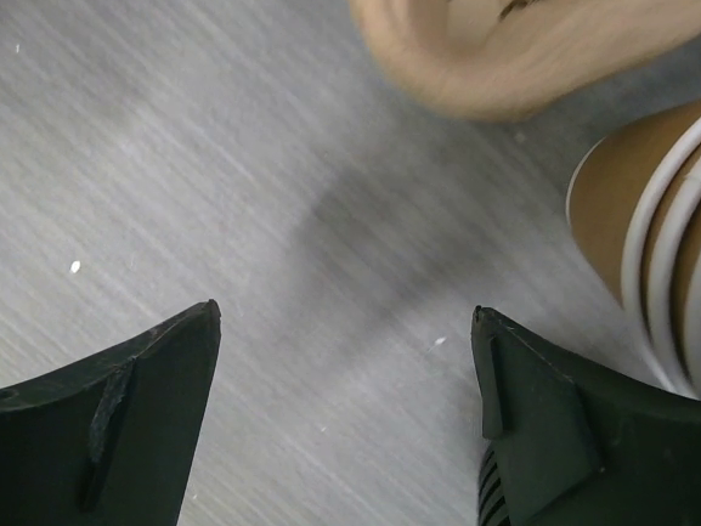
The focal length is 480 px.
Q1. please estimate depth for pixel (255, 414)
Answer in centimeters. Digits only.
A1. 23.4

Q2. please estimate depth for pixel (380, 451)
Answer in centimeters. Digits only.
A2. 23.1

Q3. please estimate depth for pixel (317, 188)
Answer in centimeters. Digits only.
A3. 20.0

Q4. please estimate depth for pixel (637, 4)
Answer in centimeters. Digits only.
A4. 11.6

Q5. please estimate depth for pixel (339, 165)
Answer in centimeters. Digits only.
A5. 19.6

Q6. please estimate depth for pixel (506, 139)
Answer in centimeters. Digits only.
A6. 18.6

